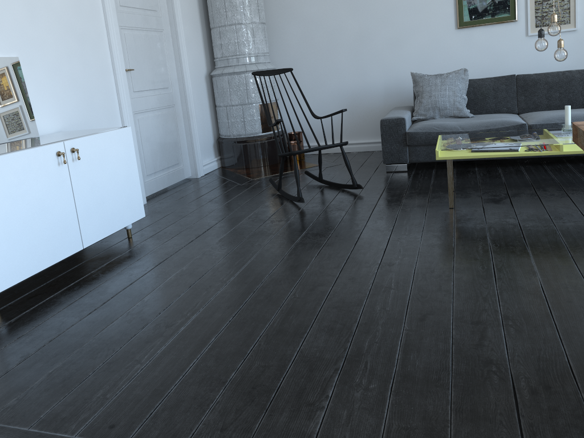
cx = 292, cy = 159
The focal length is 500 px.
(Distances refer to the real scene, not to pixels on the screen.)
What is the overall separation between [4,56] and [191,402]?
247 cm

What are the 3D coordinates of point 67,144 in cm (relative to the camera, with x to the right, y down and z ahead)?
(-122, -8, 274)

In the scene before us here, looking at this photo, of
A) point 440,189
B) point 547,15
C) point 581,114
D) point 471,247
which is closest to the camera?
point 471,247

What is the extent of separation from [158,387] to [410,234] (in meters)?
1.65

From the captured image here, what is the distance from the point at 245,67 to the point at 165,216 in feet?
6.72

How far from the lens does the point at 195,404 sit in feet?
5.07

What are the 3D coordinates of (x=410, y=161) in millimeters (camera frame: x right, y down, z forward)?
(1035, 17, 4371)

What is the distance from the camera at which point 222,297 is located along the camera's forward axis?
7.46 ft

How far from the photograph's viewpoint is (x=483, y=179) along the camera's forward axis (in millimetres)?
3873

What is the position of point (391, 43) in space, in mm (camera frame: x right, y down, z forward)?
(1057, -1233, 5336)

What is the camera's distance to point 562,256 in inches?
91.8

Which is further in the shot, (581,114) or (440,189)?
(581,114)

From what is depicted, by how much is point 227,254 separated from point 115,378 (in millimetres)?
1155

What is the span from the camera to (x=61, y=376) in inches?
70.2

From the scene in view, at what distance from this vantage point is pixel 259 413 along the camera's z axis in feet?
4.83

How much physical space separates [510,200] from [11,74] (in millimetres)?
3268

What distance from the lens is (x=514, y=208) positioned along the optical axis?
309cm

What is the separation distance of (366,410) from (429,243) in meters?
1.35

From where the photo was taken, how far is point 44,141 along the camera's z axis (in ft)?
18.9

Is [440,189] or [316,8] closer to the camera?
[440,189]

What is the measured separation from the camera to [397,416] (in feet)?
4.59

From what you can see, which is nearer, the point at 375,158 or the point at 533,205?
the point at 533,205

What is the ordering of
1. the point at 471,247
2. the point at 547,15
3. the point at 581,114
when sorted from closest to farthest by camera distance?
the point at 471,247
the point at 581,114
the point at 547,15
